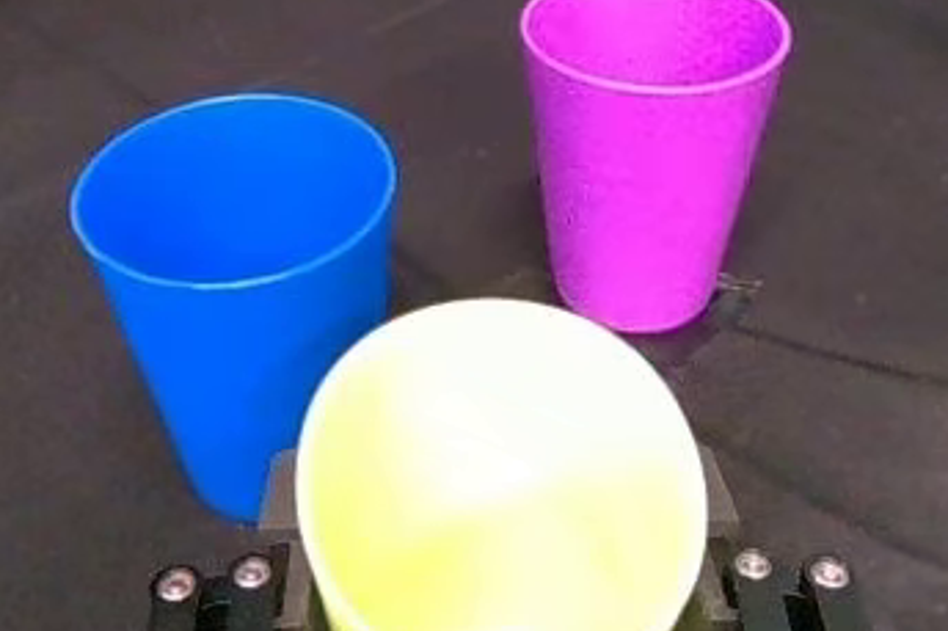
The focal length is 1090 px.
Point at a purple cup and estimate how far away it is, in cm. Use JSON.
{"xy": [654, 64], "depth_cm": 30.4}
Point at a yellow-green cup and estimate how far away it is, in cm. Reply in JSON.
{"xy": [458, 403], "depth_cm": 17.8}
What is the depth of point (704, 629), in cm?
15.3
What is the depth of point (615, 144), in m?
0.247
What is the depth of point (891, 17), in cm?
42.7
